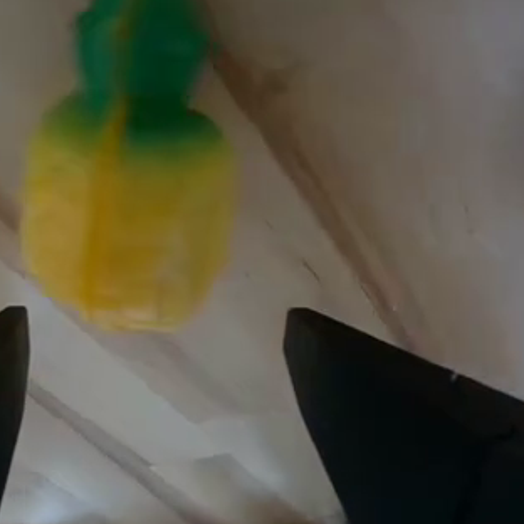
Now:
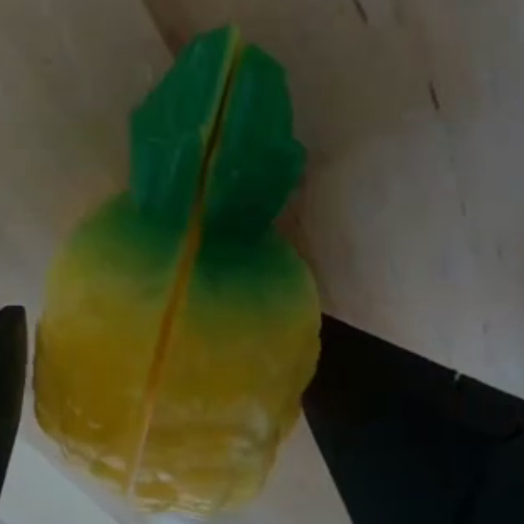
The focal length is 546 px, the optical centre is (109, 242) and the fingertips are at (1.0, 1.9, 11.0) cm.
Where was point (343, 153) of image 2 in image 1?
[308, 64]
